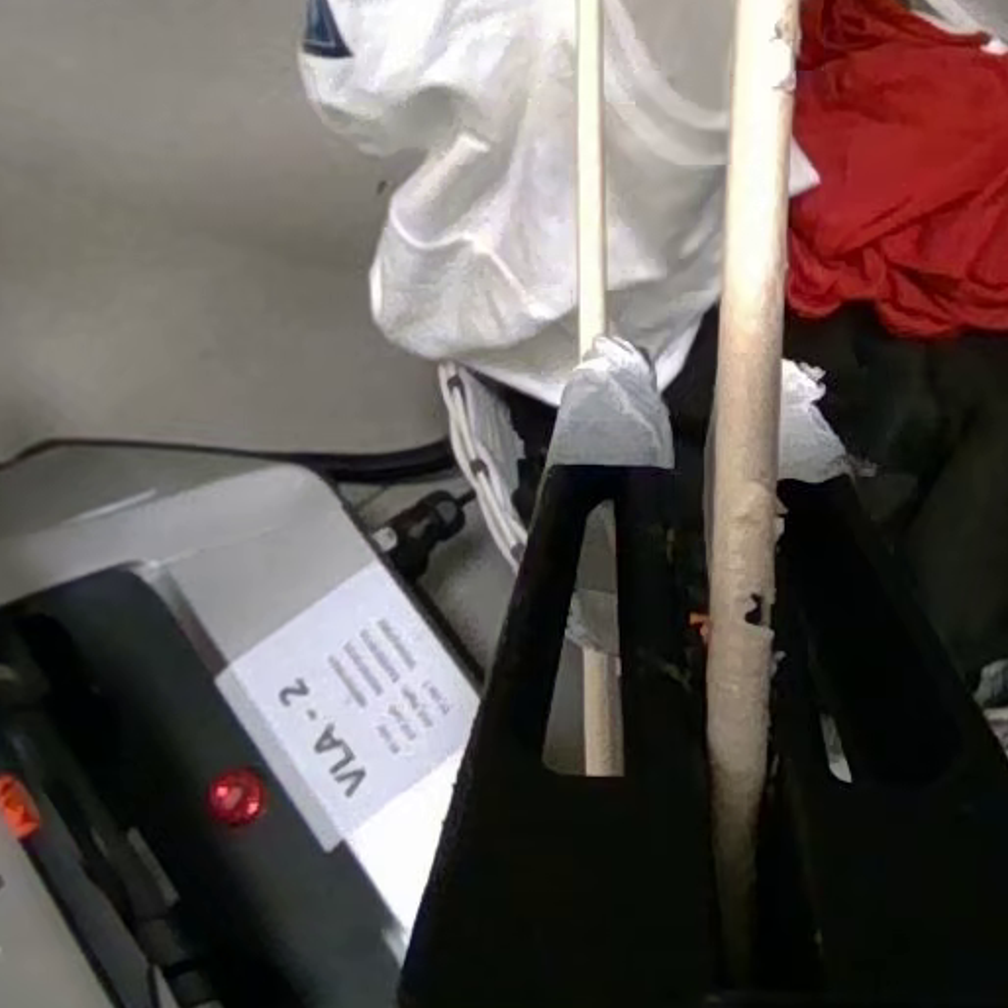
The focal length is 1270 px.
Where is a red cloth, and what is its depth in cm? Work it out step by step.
Pixel: (995, 159)
Opposite edges: (936, 336), (996, 56)
Size in pixels = √((996 - 936)² + (336 - 56)²) = 286 px
True size ≈ 13.3 cm
Distance from the camera = focal length × true size / size in pixels = 1270 × 13.3 / 286 = 59.1 cm
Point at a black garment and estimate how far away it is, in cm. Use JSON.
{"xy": [995, 487], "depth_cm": 55.8}
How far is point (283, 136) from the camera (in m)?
1.053
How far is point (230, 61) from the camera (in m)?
1.077
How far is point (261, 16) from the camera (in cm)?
108.5
